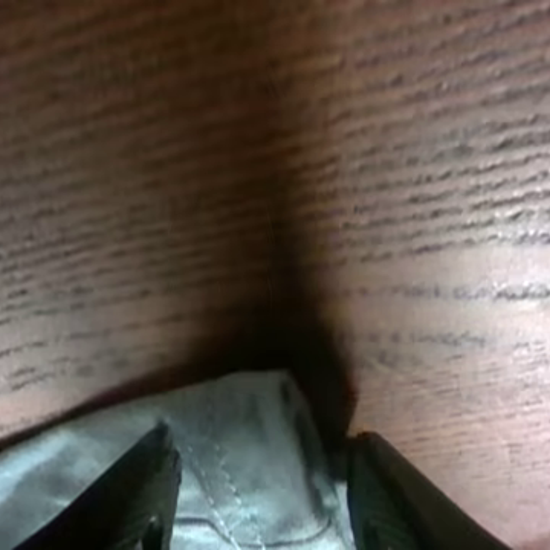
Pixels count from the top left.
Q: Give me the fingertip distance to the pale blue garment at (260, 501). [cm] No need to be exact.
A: Roughly 1 cm.
